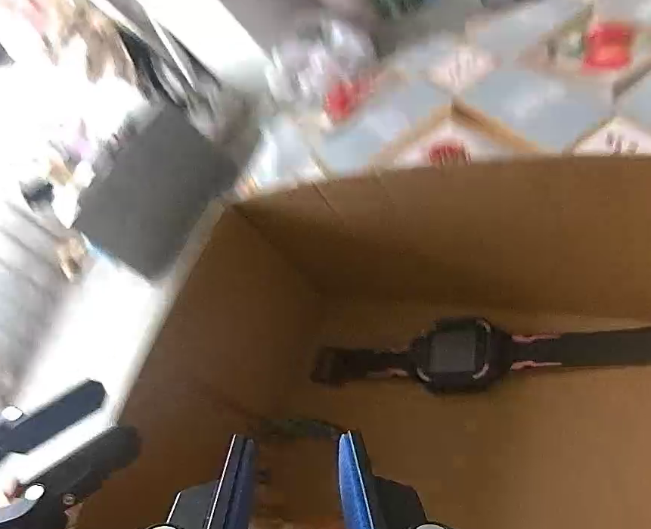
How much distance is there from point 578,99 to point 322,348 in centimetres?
26.2

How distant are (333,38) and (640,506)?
1.777 metres

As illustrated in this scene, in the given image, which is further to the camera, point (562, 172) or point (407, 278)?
point (407, 278)

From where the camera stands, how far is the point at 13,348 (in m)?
2.041

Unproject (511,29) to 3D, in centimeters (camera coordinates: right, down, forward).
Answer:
(18.7, -24.3, 40.1)

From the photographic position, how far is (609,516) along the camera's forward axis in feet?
0.465

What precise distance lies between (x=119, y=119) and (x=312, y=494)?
1.762 m

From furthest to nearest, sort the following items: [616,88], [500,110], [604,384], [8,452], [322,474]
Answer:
[500,110] → [616,88] → [322,474] → [604,384] → [8,452]

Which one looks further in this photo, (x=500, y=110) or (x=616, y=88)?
(x=500, y=110)

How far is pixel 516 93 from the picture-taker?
34.0 cm

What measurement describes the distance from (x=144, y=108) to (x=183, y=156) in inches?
10.00

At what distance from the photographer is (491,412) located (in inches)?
8.03

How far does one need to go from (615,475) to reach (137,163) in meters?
1.596

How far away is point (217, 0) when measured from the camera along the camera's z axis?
1.548 meters

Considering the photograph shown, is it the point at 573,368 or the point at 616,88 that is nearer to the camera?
the point at 573,368

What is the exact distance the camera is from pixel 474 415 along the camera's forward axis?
0.684ft

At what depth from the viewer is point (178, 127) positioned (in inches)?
60.86

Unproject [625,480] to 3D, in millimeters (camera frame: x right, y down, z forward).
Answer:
(126, 83, 147)

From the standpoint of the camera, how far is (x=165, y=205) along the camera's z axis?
1.591 m

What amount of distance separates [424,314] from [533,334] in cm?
6.6

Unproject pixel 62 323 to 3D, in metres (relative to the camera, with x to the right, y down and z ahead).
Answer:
(-1.339, 0.264, 2.087)

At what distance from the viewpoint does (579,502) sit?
154mm

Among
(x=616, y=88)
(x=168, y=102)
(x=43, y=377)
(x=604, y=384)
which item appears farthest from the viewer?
(x=43, y=377)
